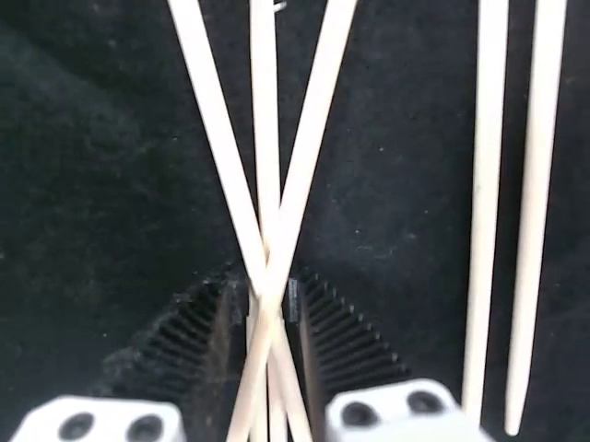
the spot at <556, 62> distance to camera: 4 in
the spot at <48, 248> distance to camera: 4 in
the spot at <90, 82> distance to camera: 4 in
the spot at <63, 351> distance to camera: 5 in
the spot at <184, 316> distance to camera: 4 in
